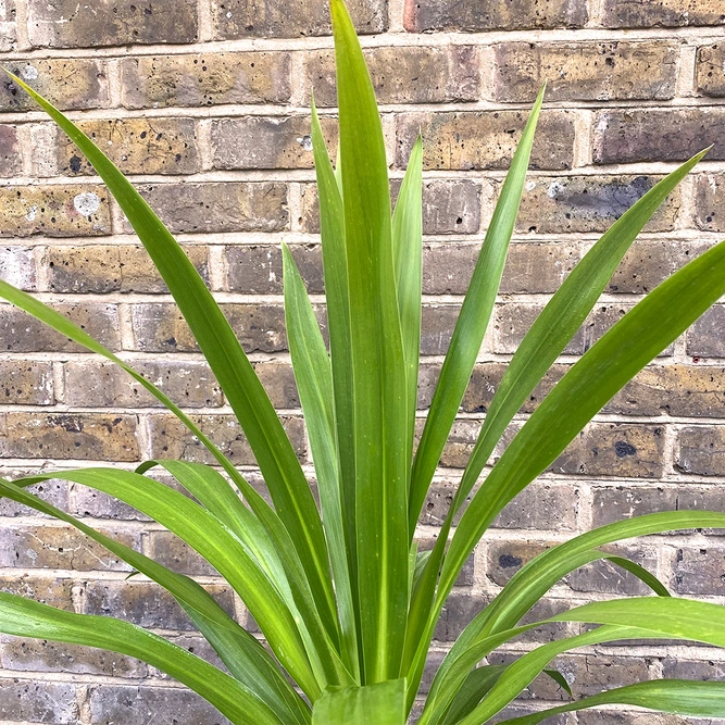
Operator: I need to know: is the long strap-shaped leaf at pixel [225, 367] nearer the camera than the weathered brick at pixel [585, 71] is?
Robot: Yes
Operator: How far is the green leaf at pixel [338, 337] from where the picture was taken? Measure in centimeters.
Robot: 87.6 cm
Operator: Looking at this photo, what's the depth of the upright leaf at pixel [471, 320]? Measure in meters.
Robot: 0.907 m
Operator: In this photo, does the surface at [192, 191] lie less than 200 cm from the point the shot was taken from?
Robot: Yes
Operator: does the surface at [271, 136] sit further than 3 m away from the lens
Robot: No
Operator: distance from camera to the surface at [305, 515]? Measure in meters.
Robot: 0.850 m
